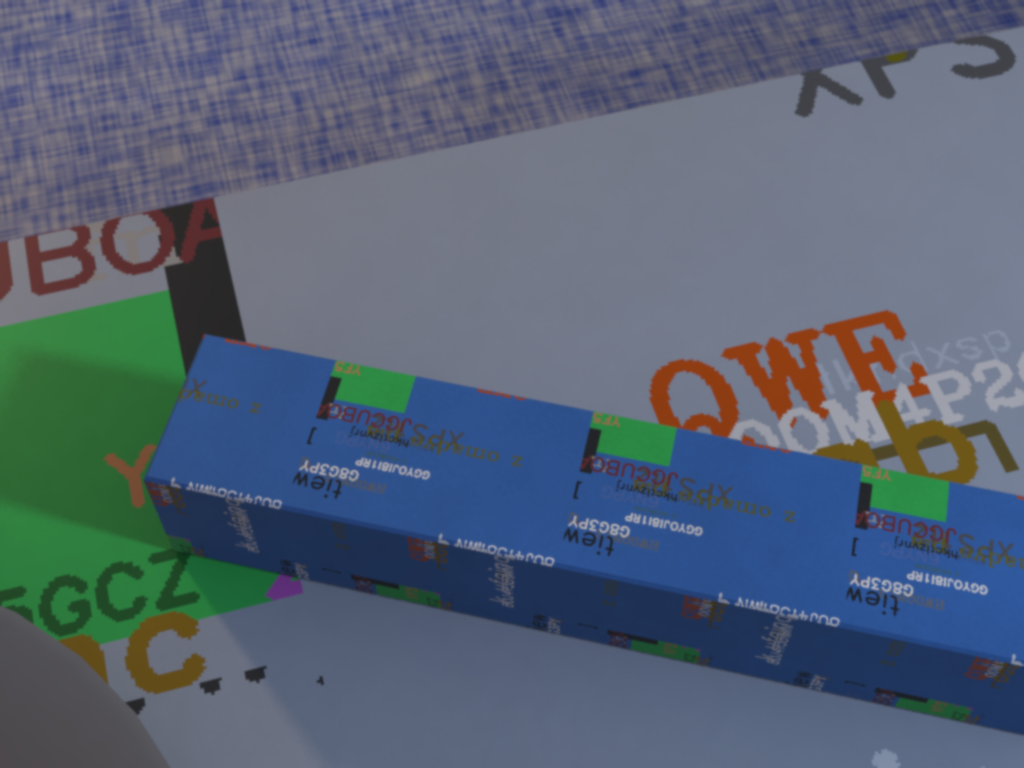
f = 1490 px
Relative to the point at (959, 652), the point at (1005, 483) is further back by 6.2 centimeters.
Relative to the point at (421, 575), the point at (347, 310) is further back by 6.0 centimeters.
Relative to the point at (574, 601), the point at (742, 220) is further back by 8.5 centimeters.
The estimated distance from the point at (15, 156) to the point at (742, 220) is 104.6 centimeters.
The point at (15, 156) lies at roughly 131.9 centimeters from the camera.
